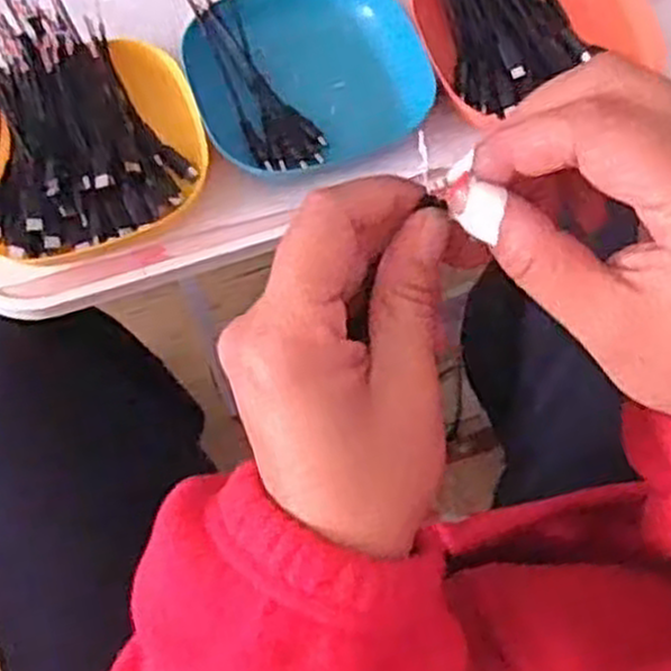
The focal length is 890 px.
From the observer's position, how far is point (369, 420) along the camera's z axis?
10.14 inches

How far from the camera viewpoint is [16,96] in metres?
0.51

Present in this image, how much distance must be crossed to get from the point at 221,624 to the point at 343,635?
3.6cm

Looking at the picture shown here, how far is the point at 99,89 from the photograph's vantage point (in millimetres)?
515

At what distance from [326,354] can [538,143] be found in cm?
8.2

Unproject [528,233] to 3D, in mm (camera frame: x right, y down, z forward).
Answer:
(56, -30, 252)

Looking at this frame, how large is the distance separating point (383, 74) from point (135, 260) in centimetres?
18.3

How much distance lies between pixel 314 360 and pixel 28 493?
12.94 inches

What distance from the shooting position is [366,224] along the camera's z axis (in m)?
0.26

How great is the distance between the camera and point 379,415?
0.850ft

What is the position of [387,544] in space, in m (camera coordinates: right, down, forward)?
(0.016, 0.062, 0.266)

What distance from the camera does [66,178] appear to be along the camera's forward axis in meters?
0.49

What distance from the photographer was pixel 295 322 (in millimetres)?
246

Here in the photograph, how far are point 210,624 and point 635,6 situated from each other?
45.2cm

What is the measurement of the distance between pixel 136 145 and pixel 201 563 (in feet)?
1.01

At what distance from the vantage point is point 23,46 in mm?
516

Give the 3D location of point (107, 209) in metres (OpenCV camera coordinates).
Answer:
(-0.125, -0.070, 0.490)

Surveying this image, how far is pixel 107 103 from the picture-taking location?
1.682 feet
